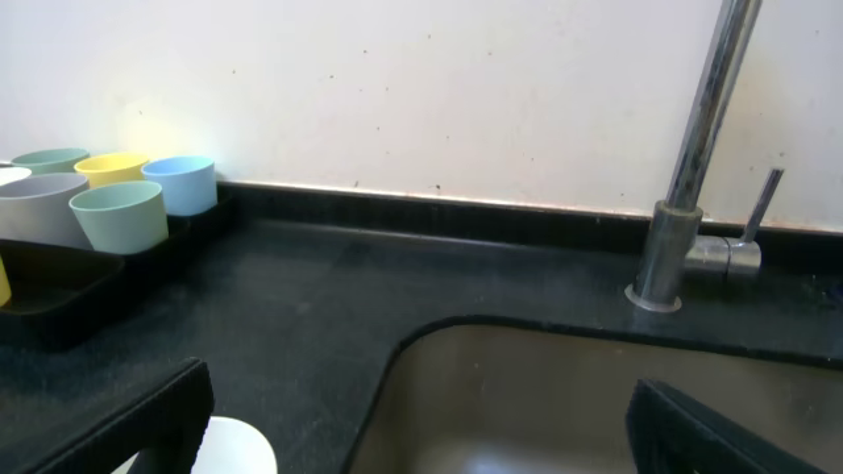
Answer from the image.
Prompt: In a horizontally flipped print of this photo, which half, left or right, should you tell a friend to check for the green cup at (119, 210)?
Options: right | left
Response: right

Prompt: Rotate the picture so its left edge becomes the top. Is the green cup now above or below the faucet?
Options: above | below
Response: above

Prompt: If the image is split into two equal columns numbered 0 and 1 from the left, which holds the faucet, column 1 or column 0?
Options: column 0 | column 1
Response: column 1

